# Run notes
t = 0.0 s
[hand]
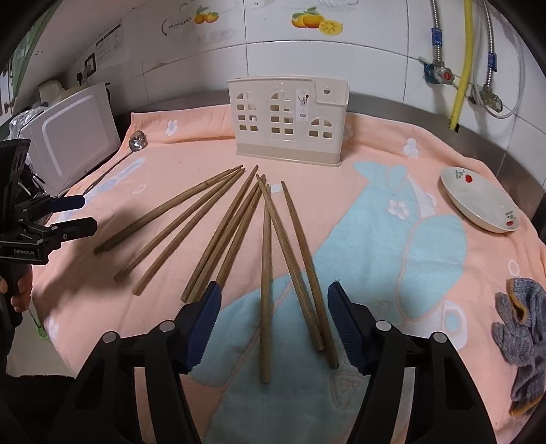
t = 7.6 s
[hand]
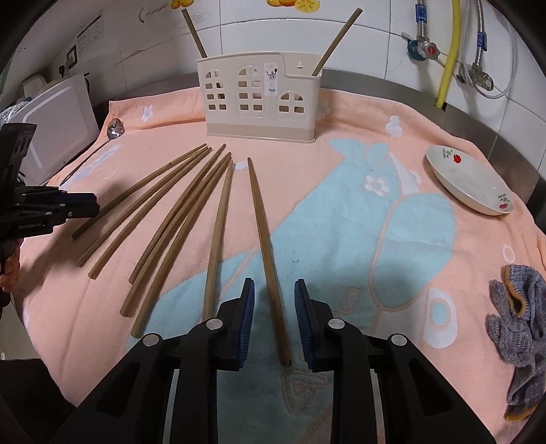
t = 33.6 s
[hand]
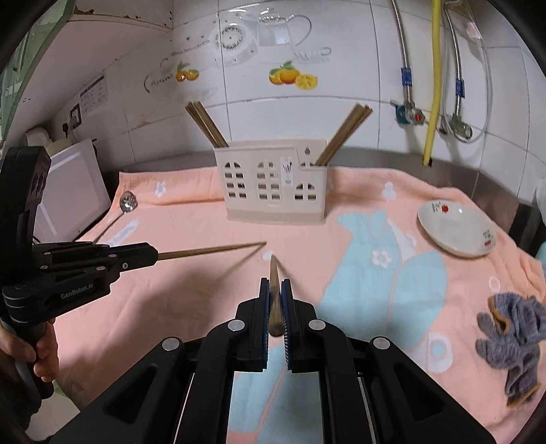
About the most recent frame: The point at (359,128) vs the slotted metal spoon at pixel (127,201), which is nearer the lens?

The point at (359,128)

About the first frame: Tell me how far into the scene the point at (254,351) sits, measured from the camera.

136 millimetres

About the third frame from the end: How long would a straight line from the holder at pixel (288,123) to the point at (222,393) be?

340 millimetres

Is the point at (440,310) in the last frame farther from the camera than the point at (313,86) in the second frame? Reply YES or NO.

NO

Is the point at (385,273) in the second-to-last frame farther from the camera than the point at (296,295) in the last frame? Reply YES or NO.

NO

